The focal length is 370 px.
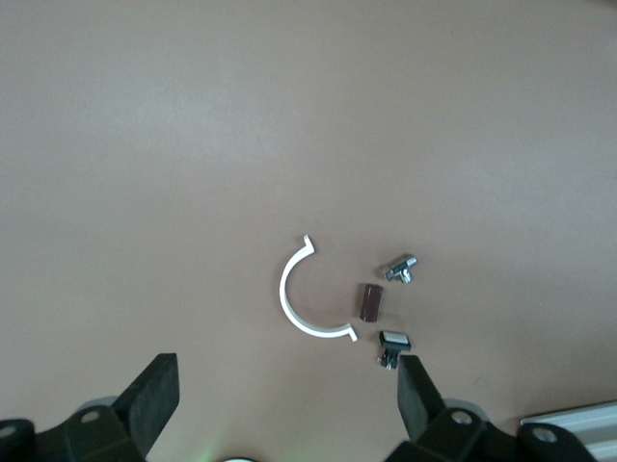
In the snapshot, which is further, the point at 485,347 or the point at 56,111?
the point at 485,347

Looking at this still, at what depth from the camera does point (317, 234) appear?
640 mm

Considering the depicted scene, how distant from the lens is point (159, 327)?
66.3 cm

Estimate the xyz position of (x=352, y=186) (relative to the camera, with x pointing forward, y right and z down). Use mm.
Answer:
(628, 68, -82)

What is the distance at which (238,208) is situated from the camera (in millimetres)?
633

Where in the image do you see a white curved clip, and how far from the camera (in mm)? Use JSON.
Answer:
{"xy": [285, 304], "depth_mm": 637}

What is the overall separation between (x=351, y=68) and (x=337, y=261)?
31.8 centimetres

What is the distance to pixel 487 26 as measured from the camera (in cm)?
59.0

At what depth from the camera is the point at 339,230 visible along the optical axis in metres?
0.638

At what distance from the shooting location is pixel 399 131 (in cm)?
61.4

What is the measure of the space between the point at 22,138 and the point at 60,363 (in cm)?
40.0

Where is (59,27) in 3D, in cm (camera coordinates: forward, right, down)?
(58.9, -40.0, -33.0)

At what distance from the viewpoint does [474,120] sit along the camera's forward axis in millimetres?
612

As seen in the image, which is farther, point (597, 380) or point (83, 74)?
point (597, 380)

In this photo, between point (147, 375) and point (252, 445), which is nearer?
point (147, 375)

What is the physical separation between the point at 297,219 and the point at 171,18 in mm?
378

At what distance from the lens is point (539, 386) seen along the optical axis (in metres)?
0.683

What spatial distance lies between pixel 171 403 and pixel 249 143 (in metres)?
0.522
